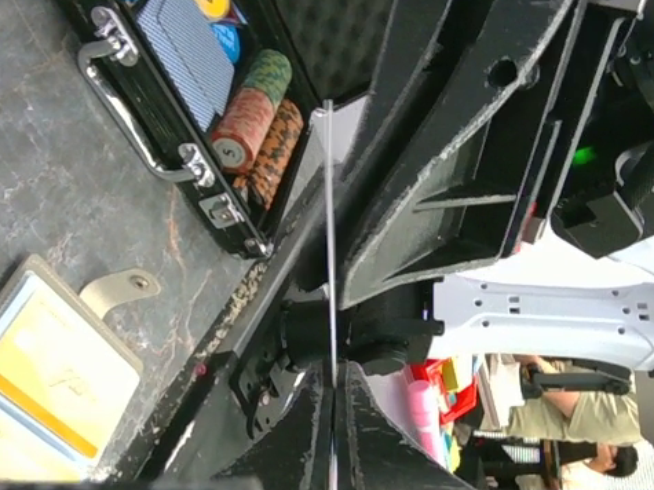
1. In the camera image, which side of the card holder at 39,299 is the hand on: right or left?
Right
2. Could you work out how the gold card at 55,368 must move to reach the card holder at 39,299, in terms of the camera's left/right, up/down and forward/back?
0.5 centimeters left, 3.6 centimeters up, 0.6 centimeters back
